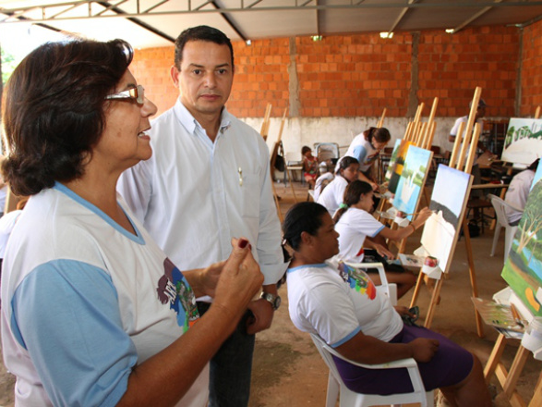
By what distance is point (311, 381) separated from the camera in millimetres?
2646

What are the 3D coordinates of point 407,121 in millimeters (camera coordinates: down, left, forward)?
(-1903, -3178, 10616)

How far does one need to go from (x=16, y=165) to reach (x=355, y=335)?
51.8 inches

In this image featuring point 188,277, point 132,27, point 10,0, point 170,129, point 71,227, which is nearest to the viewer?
point 71,227

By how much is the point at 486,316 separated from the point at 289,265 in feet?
3.01

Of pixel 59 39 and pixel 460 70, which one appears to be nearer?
pixel 59 39

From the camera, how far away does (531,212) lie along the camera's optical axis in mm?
2176

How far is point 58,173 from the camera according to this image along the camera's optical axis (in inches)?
32.1

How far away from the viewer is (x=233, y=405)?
5.37ft

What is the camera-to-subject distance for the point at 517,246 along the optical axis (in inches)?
87.2

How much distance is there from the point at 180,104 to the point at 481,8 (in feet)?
28.9

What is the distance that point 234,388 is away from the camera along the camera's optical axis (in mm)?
1633

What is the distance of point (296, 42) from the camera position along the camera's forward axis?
35.2 ft

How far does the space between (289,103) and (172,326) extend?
34.1ft

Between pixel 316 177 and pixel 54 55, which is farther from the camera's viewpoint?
pixel 316 177

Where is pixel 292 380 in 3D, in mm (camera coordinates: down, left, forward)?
(1039, -124, 2659)

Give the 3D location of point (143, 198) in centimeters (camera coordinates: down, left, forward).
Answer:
(-2, 43, 151)

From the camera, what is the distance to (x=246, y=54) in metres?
10.8

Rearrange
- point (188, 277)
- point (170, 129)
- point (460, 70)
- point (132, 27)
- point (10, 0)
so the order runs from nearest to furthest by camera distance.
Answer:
point (188, 277) → point (170, 129) → point (10, 0) → point (132, 27) → point (460, 70)

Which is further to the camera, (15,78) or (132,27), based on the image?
(132,27)

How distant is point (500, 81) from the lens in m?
10.3

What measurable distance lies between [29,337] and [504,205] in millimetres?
4420

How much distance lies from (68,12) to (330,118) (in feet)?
19.7
